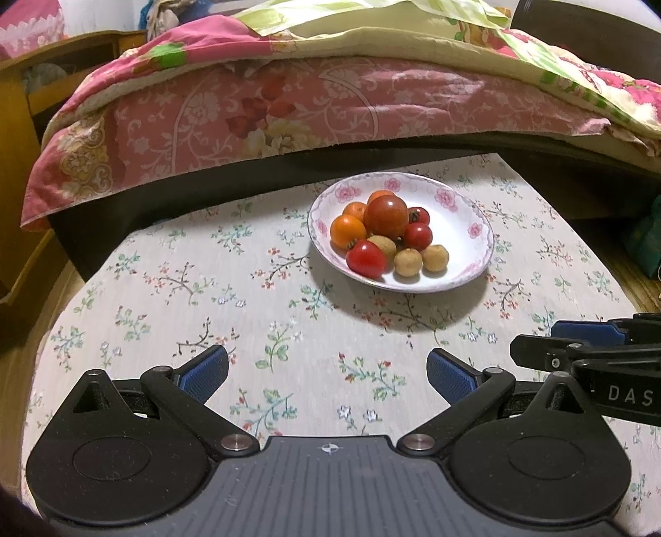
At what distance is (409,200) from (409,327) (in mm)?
162

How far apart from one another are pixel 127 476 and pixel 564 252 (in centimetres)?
42.2

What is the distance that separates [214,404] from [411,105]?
372mm

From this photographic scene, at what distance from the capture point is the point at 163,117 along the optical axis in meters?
0.279

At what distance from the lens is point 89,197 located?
0.288m

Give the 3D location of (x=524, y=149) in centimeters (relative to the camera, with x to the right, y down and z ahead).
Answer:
(31.0, -20.9, 39.6)

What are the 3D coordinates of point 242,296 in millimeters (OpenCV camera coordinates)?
(-80, 15, 267)

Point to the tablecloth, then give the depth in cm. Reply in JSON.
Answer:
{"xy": [165, 298], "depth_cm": 26.4}

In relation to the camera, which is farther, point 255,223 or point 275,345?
point 255,223

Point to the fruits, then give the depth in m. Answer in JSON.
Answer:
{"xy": [388, 233], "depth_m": 0.271}

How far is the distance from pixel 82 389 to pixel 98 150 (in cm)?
34.5

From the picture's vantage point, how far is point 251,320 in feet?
0.823

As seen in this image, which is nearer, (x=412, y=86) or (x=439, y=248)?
(x=439, y=248)

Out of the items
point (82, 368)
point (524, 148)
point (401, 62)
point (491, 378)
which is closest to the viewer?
point (491, 378)

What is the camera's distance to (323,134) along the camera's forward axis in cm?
32.6

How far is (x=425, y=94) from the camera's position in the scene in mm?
319

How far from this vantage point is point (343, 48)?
0.929ft

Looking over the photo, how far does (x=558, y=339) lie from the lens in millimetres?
118

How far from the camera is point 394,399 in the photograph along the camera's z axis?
8.01 inches

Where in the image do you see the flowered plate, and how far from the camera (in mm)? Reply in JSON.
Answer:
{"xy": [467, 206], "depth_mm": 302}
